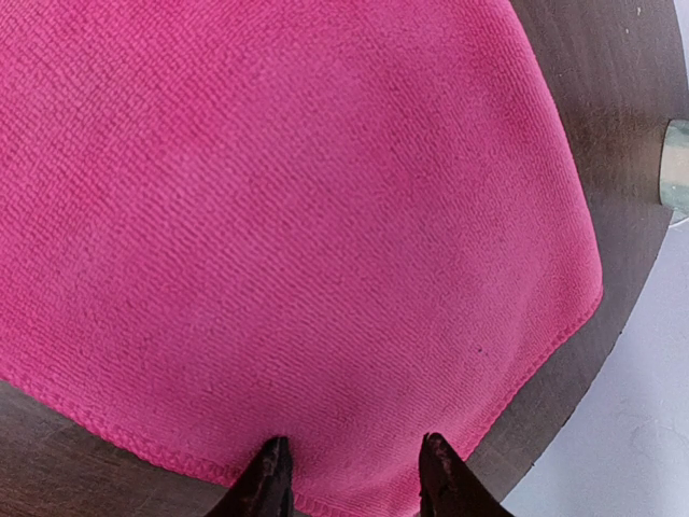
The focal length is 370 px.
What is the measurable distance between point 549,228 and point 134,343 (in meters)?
0.12

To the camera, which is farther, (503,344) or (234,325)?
(503,344)

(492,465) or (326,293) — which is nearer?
(326,293)

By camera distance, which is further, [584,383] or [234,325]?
[584,383]

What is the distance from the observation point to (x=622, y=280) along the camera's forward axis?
0.20 metres

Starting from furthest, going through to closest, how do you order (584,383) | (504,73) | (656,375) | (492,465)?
(656,375) > (584,383) > (492,465) > (504,73)

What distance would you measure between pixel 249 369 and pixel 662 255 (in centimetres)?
40.5

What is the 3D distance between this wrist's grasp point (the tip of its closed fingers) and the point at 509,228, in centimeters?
8.0

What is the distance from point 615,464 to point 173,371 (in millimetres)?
360

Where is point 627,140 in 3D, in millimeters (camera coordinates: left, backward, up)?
(-153, -154, 64)

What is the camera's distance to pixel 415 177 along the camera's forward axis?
0.08 meters

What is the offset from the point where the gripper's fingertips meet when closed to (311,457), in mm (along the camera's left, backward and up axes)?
(13, -2, -3)

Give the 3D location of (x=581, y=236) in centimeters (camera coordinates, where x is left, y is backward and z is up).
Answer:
(-8.6, -11.6, 0.7)

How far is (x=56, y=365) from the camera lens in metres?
0.06

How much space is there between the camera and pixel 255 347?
0.250ft

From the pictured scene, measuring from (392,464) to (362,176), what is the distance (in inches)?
3.83

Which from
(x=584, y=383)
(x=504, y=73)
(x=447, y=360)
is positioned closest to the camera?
(x=504, y=73)

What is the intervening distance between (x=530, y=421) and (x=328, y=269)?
0.18m

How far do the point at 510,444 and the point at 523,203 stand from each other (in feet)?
0.52

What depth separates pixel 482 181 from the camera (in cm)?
9.4

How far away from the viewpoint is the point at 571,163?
0.10m

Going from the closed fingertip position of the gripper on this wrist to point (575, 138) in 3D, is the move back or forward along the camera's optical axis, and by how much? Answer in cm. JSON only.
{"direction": "forward", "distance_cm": 3.2}

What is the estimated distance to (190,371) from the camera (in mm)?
70

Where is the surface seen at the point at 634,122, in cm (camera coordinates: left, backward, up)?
(-16.4, -15.6, 7.7)

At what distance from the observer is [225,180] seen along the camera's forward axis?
64 mm

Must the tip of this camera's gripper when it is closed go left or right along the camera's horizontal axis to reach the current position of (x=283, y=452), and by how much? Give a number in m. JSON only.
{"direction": "left", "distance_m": 0.019}

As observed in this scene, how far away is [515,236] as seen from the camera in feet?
0.35
